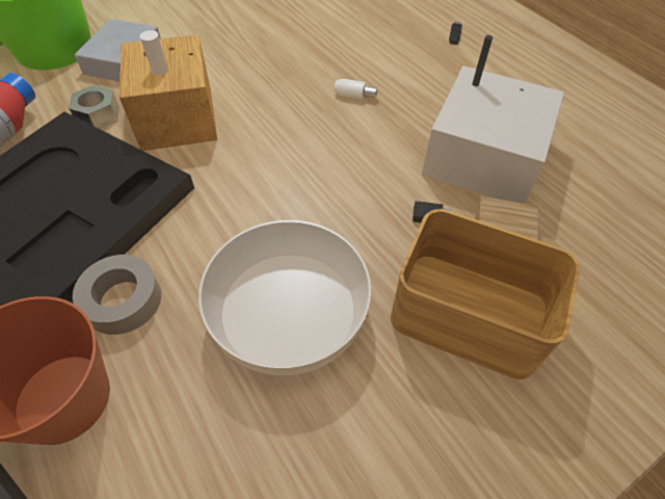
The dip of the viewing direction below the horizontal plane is 54 degrees.
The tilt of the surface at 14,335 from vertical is 12 degrees.
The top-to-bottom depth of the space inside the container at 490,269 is 5.6 centimetres.
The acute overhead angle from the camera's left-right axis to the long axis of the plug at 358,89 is 15 degrees.
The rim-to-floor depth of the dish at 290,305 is 3.1 centimetres.
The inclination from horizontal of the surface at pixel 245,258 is 66 degrees.
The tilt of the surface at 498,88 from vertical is 90 degrees.
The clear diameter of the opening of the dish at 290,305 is 11.4 centimetres.
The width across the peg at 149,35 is 1.5 centimetres.
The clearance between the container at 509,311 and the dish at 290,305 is 1.7 centimetres.
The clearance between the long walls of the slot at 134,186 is 2.2 centimetres.
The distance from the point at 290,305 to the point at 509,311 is 16.3 centimetres.
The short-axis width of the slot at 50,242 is 3.1 centimetres.
